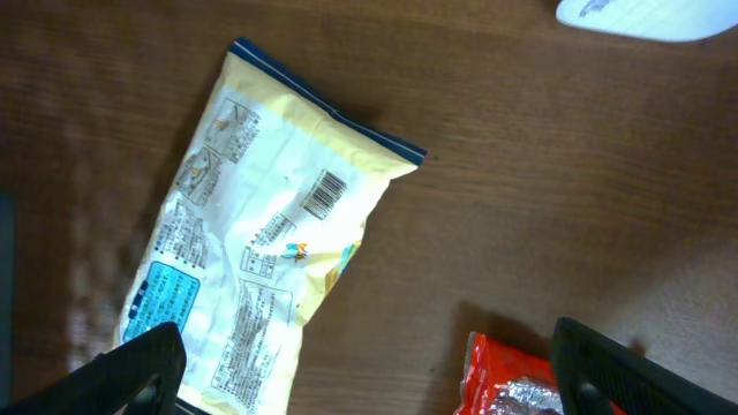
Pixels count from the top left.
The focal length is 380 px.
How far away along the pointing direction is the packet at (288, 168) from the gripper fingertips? 0.128 metres
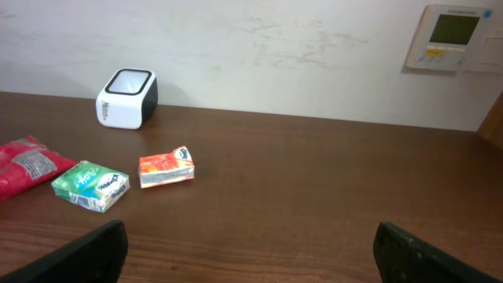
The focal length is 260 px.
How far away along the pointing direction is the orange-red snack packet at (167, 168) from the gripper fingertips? 0.236 metres
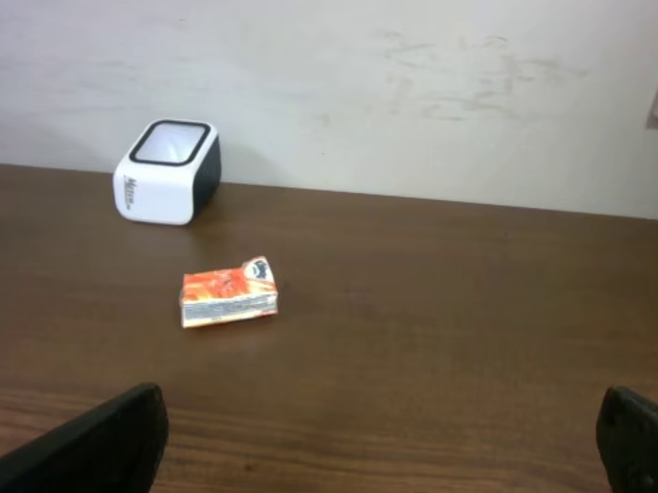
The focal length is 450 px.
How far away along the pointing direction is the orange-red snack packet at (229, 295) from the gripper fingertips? 0.233 metres
